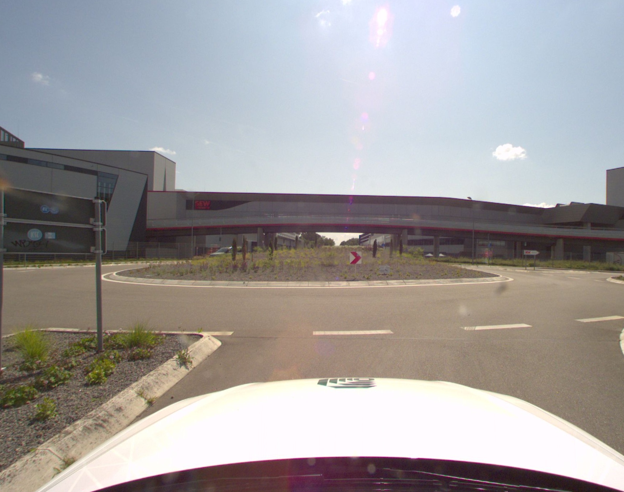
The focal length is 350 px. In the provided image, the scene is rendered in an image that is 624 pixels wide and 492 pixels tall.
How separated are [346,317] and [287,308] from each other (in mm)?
1783

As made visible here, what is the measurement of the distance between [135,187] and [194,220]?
32.7 ft

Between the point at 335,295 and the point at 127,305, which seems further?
the point at 335,295

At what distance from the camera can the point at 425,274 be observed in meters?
16.6

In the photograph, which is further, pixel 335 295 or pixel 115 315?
pixel 335 295

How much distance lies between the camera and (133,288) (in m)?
13.3

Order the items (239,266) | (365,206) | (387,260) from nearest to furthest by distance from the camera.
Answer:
(239,266) < (387,260) < (365,206)

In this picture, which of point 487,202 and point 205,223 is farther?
point 487,202

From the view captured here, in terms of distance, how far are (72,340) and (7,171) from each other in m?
53.7

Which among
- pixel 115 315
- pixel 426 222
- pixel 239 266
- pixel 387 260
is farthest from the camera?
pixel 426 222

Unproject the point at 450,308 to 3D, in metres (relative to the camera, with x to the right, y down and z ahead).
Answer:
(3.57, 1.57, 8.62)

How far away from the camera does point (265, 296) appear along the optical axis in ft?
35.6

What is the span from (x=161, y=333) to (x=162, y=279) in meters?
10.4

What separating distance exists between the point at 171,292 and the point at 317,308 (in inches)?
226

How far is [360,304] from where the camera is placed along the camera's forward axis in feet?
30.1

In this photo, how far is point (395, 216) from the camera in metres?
69.6

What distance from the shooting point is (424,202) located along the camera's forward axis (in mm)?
68655

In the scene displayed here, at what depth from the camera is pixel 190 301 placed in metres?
9.91

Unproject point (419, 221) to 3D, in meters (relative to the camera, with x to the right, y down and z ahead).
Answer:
(18.17, -4.12, 56.83)

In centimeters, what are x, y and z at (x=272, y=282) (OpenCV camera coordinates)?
(-145, 140, 1353)

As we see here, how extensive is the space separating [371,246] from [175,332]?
23709 mm

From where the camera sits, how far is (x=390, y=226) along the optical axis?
57589 millimetres

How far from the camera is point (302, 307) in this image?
8.69 m
